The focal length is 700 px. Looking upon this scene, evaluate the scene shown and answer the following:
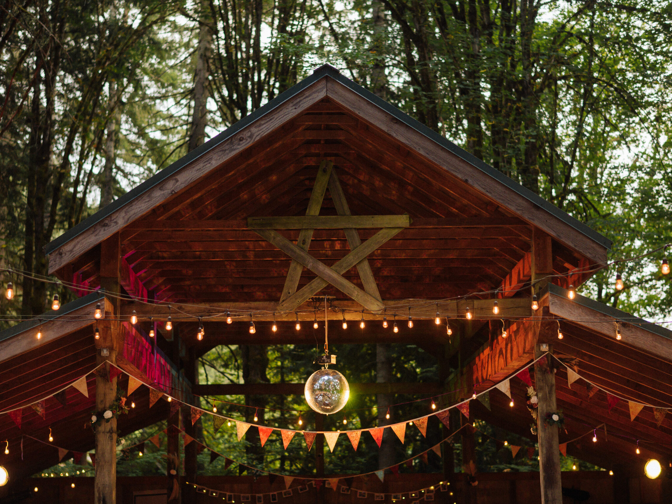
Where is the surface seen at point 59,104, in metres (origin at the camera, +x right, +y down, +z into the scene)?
(-6.53, -3.49, 16.34)

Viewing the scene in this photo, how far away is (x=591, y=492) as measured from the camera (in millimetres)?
14054

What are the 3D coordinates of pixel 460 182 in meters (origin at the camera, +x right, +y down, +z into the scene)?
(1.34, -0.74, 7.49)

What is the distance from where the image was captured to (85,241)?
22.7 feet

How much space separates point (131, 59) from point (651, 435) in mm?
12934

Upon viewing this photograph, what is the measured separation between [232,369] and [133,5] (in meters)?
10.5

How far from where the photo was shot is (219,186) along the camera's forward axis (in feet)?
26.8

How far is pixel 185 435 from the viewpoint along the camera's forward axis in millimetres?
11714

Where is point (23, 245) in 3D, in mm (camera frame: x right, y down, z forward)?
(-7479, -163, 16532)

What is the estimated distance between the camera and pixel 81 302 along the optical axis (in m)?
6.97

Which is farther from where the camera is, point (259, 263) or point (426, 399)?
point (426, 399)

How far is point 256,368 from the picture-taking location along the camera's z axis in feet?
54.7

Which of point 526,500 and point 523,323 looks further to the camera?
point 526,500

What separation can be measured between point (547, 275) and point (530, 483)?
8.09 meters

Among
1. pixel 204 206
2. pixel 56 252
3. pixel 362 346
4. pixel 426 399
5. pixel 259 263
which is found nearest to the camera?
pixel 56 252

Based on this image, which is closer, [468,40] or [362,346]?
[468,40]

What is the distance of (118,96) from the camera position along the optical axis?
50.2 feet

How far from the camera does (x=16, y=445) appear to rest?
36.7ft

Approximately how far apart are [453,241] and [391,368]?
856cm

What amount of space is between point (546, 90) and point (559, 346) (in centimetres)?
1084

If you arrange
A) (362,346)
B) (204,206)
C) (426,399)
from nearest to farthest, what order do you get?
(204,206) < (426,399) < (362,346)

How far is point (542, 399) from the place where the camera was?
288 inches

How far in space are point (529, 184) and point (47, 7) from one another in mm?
10529
